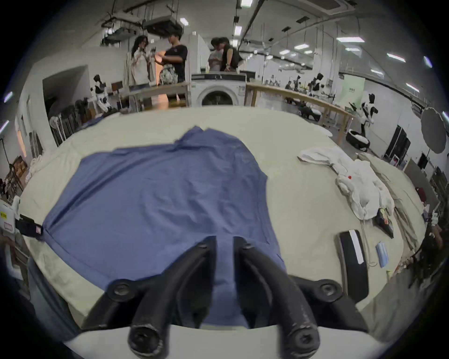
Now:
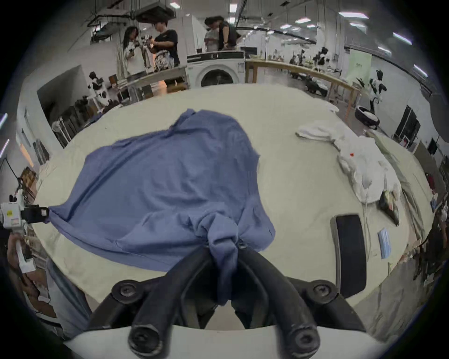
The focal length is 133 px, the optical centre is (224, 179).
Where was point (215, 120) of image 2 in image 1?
[221, 139]
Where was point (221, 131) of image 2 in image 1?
[228, 151]
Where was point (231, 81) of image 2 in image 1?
[231, 103]
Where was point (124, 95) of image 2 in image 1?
[124, 104]
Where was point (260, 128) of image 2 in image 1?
[264, 150]
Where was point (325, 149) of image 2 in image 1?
[325, 172]
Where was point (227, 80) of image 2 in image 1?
[225, 102]
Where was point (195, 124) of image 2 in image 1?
[202, 142]
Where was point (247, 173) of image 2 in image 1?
[256, 194]
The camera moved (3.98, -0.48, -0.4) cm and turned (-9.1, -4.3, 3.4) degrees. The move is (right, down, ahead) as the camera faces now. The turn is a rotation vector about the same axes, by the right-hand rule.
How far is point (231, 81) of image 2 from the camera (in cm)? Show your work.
Same point in image 1: (231, 103)
Lens distortion: too large to triangulate
Estimated depth ≈ 117.6 cm
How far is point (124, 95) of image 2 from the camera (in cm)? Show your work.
Same point in image 1: (124, 104)
Lens distortion: too large to triangulate
Estimated depth ≈ 350.2 cm
